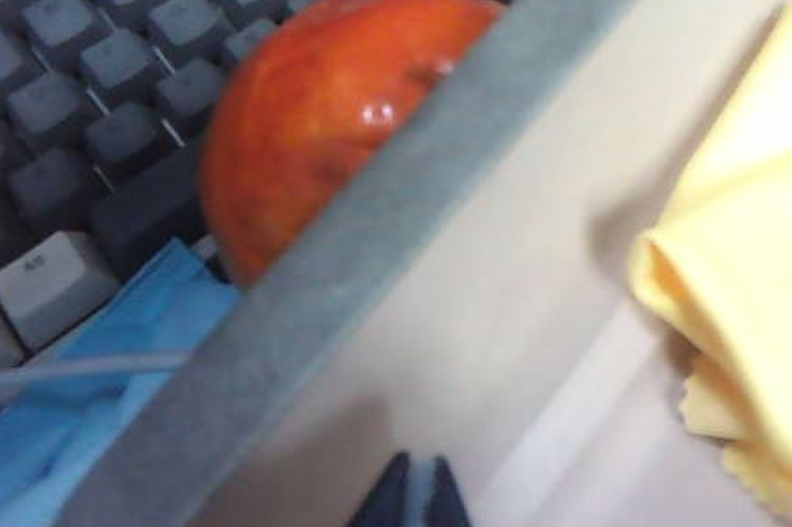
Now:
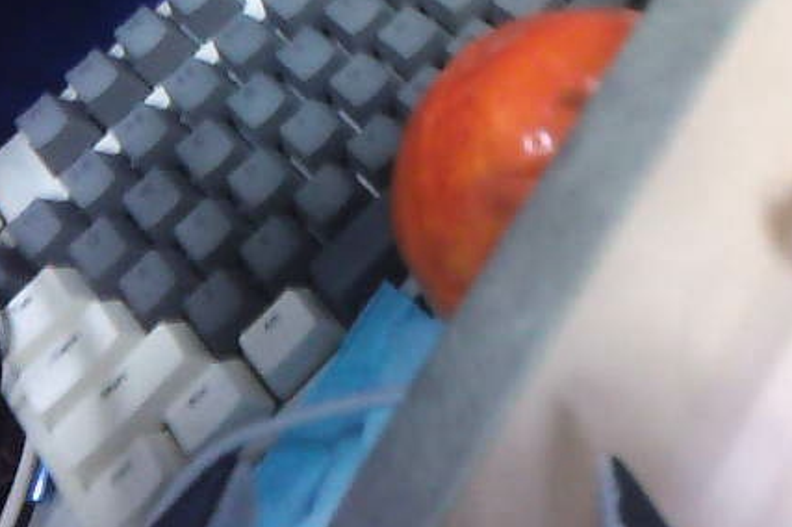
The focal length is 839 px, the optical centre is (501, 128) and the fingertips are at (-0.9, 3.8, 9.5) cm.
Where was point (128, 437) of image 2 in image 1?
out of view
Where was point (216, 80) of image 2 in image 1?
out of view
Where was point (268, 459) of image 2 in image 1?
[4, 413]
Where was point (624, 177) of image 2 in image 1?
[472, 157]
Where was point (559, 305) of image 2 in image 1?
[384, 277]
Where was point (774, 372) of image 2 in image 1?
[570, 375]
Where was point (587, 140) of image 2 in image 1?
[439, 114]
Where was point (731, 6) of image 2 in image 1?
[605, 7]
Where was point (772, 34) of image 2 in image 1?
[637, 46]
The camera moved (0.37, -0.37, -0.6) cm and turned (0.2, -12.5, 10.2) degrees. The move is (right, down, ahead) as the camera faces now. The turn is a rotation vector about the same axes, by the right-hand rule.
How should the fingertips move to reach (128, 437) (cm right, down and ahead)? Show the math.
In image 1: out of view, so can't triangulate
Depth: about 20.9 cm
Right of the camera = (x - centre x) * depth / focal length = (128 - 501) * 20.9 / 839 = -9.3 cm
Down from the camera = (y - centre y) * depth / focal length = (437 - 128) * 20.9 / 839 = 7.7 cm
Offset = (right, down, depth) - fingertips = (-9.3, 7.7, 20.9) - (-0.9, 3.8, 9.5) = (-8.4, 3.9, 11.4) cm
Is that point where the fingertips would close? no
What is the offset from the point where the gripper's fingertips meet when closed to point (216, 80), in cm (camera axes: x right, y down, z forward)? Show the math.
In image 1: out of view, so can't triangulate
Depth: about 24.5 cm
Right of the camera = (x - centre x) * depth / focal length = (216 - 501) * 24.5 / 839 = -8.3 cm
Down from the camera = (y - centre y) * depth / focal length = (80 - 128) * 24.5 / 839 = -1.4 cm
Offset = (right, down, depth) - fingertips = (-8.3, -1.4, 24.5) - (-0.9, 3.8, 9.5) = (-7.4, -5.2, 15.0) cm
Is that point where the fingertips would close? no
